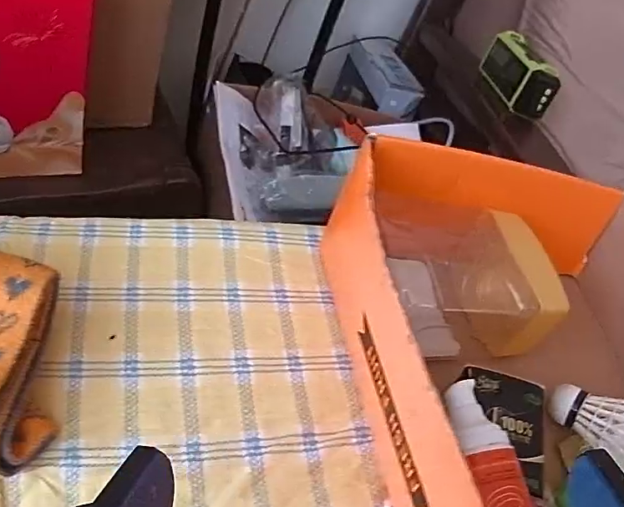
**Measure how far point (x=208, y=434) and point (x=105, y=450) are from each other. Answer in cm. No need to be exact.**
Approximately 5 cm.

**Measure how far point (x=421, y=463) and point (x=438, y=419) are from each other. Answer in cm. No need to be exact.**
Approximately 3 cm.

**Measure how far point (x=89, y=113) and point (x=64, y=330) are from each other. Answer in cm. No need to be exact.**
Approximately 48 cm.

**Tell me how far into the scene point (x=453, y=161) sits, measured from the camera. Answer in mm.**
I'd estimate 305 mm.

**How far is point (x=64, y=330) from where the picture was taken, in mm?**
It's roughly 248 mm from the lens.

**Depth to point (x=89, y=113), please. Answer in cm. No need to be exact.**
Close to 63 cm.

